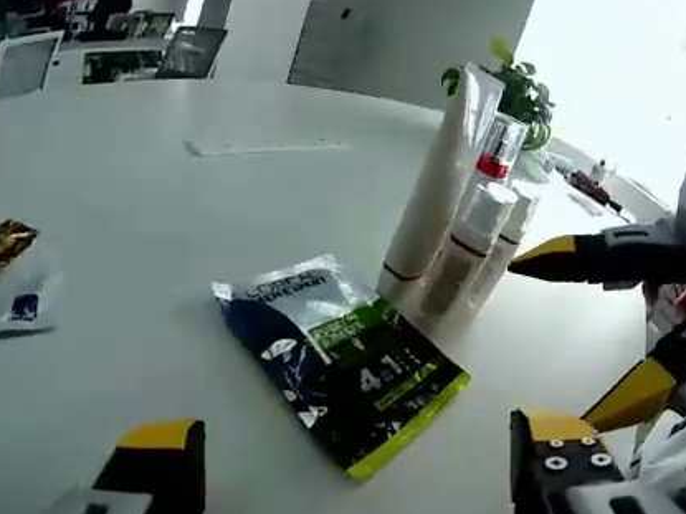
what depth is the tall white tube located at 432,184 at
About 214 millimetres
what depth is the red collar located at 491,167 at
About 242 millimetres
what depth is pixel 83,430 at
About 125 millimetres
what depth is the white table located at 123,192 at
About 303 millimetres
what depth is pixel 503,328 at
About 289 millimetres
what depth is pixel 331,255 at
About 310 millimetres
